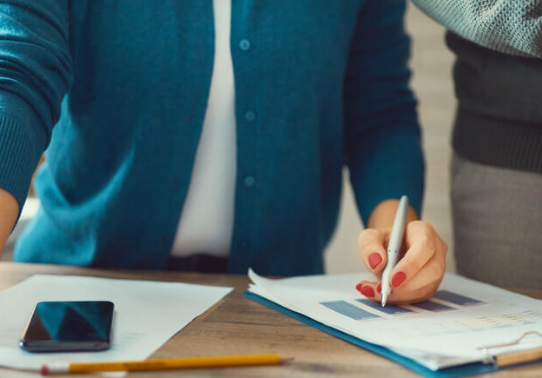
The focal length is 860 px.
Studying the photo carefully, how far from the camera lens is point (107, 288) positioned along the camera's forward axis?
0.97 metres

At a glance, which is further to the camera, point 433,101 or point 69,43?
point 433,101

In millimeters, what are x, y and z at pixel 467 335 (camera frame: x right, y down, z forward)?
(179, 133, 779)

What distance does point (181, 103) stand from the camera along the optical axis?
1.17 meters

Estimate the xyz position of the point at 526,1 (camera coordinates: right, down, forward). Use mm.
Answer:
(262, -192, 870)

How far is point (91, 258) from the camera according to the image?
3.99 ft

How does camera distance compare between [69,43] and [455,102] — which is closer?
[69,43]

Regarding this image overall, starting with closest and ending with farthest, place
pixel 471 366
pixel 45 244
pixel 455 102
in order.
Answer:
pixel 471 366 < pixel 45 244 < pixel 455 102

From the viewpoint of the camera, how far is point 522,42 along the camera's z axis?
3.00ft

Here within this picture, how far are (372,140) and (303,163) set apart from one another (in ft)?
0.39

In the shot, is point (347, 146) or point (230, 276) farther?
point (347, 146)

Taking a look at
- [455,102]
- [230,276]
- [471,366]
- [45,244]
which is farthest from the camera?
[455,102]

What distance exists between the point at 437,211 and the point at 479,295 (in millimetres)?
1307

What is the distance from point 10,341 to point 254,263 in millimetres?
513

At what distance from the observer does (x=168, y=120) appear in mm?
1172

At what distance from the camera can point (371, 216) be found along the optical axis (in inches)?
46.9

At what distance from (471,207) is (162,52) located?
1.65ft

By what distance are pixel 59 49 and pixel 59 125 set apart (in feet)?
0.77

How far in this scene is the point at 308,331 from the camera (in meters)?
0.83

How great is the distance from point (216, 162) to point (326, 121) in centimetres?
18

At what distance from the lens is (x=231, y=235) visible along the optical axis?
124 centimetres

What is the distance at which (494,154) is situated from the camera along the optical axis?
1211 mm

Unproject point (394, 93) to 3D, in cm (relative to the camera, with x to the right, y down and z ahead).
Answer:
(19, -15, 130)
